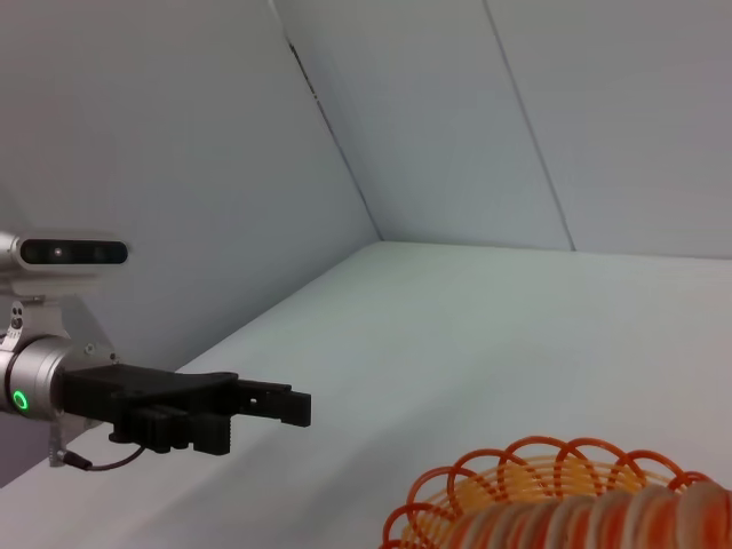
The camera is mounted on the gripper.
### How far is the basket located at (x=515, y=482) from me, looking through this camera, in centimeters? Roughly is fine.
Around 41 centimeters

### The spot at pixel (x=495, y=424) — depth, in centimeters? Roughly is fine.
Around 51 centimeters

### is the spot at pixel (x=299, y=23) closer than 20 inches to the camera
No

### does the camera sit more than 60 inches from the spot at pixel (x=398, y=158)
No

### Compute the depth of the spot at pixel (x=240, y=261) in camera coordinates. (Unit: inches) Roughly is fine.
Around 39 inches

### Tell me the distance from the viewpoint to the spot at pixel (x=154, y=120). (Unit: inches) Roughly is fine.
Around 36 inches

